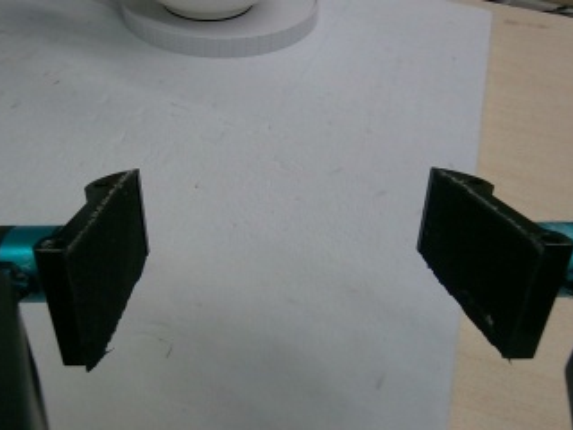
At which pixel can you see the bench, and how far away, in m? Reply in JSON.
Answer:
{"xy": [534, 115], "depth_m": 0.305}

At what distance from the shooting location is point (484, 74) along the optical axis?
30.2 centimetres

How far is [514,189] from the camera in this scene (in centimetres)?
24.9

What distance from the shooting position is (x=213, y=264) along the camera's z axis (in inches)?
6.83

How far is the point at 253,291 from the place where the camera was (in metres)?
0.167

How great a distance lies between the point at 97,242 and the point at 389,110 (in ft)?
0.737

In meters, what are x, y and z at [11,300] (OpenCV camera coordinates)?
(-0.045, 0.014, 0.060)

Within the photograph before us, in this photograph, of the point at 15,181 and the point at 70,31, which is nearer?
the point at 15,181

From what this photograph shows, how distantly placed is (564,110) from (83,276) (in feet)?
1.177

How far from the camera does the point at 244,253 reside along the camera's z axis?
0.587 feet

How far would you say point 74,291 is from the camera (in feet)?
0.227

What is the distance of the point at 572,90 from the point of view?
0.333m

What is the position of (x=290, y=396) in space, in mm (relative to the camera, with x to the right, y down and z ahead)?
(1, 66, 142)

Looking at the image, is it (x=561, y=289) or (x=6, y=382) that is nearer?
(x=6, y=382)

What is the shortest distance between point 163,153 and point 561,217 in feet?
0.754

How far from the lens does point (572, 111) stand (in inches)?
12.26

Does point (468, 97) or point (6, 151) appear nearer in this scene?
point (6, 151)

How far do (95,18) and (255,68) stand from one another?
151 millimetres
